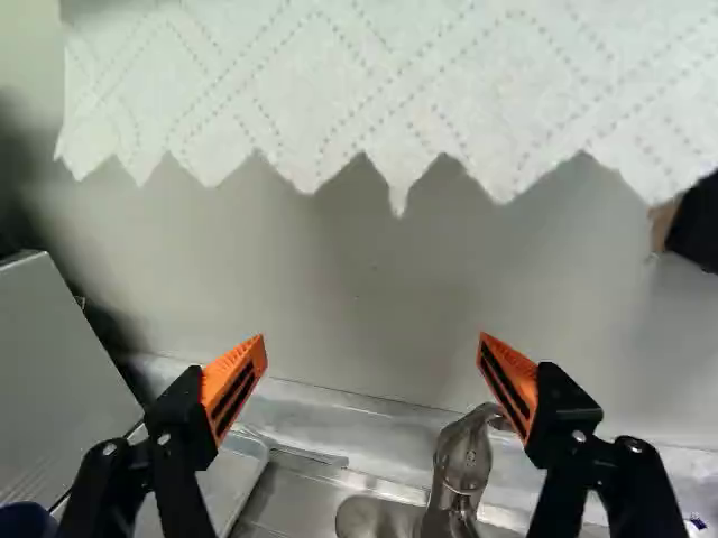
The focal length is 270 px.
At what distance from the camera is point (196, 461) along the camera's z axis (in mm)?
113

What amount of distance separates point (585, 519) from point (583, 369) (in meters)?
0.210

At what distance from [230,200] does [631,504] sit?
1.171ft

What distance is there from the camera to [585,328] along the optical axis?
265mm

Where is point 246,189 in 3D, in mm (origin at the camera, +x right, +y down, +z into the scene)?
(-130, -95, 283)

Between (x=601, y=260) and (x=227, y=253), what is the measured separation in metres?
0.391

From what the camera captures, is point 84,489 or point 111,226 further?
point 111,226

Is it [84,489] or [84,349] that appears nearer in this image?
[84,489]

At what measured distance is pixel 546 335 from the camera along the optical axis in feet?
0.912

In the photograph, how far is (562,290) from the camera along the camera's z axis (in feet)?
0.832

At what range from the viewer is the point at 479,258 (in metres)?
0.258

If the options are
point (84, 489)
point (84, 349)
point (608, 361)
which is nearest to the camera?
point (84, 489)

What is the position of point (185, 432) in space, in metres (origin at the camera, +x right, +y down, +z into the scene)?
(-0.075, 0.063, 0.109)

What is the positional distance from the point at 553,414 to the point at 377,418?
29.8 centimetres

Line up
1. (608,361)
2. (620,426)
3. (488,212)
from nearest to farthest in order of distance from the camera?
(488,212) → (608,361) → (620,426)

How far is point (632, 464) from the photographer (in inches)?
3.66

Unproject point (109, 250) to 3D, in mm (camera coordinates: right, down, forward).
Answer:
(-371, -41, 377)

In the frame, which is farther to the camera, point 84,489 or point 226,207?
point 226,207

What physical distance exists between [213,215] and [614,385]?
48.4cm

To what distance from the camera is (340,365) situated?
37.1 centimetres

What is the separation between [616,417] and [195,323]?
56.6 centimetres

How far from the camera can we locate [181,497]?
85 millimetres

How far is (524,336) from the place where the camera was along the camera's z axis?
285mm
